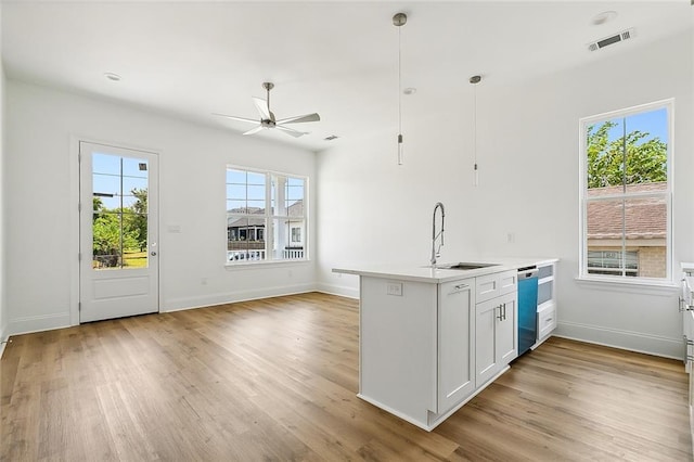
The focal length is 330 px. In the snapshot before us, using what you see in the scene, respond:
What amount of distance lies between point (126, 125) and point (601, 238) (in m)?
6.43

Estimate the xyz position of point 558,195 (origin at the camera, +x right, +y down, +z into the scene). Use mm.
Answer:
(2525, -420, 3920)

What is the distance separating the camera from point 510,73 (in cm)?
381

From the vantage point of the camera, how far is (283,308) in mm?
5398

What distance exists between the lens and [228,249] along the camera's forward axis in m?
5.98

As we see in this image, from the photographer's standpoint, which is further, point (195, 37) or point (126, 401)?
point (195, 37)

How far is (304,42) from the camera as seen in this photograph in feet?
10.4

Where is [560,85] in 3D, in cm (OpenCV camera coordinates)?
(254, -174, 393)

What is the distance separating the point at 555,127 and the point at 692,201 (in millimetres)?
1490

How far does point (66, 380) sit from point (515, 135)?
5404 millimetres

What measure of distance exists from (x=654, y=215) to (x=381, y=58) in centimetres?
327

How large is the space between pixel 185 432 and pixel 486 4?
3.77m

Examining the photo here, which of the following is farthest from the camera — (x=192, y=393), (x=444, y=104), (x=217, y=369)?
(x=444, y=104)

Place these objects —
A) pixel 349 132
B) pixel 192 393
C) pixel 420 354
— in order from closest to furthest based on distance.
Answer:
pixel 420 354 → pixel 192 393 → pixel 349 132

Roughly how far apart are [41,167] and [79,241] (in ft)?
3.33

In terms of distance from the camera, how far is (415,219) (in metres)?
5.46

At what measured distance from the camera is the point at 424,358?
2.05 m

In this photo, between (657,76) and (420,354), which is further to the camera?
(657,76)

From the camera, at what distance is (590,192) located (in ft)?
12.5

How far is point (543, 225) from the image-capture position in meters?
4.03

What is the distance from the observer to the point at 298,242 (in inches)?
279

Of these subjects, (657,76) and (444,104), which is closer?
(657,76)

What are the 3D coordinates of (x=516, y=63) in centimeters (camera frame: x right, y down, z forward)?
(185, -182, 358)
